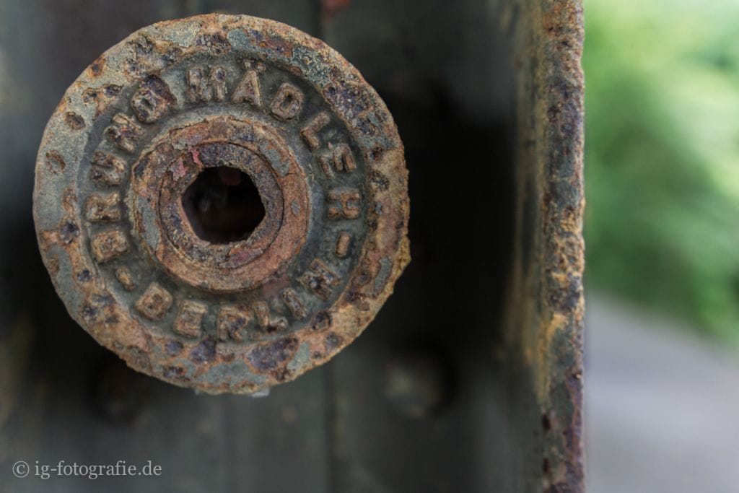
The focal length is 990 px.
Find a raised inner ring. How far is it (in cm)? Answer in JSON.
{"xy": [182, 172], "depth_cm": 15.0}
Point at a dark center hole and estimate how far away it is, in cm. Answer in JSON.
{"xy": [223, 205], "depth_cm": 17.0}
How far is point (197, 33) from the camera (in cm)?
15.2
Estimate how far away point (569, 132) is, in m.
0.145
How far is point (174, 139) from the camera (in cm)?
15.1
